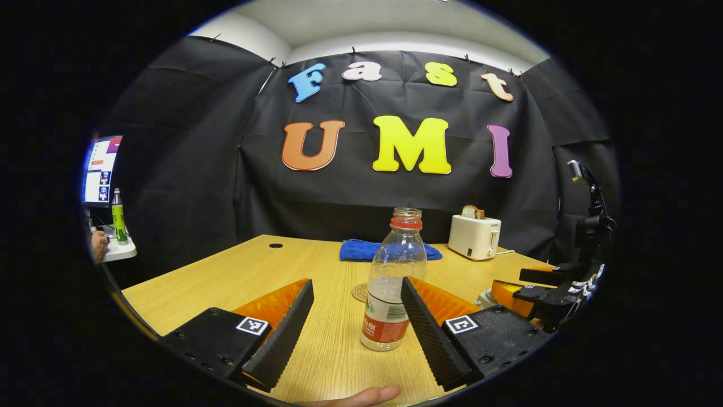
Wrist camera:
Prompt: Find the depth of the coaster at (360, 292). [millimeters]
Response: Roughly 331mm.

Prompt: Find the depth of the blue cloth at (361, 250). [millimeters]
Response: Roughly 563mm.

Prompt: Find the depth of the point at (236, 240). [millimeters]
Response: Roughly 711mm.

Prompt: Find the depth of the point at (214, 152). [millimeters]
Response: Roughly 575mm.

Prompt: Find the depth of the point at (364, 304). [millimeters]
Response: Roughly 288mm.

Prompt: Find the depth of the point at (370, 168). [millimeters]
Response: Roughly 694mm.

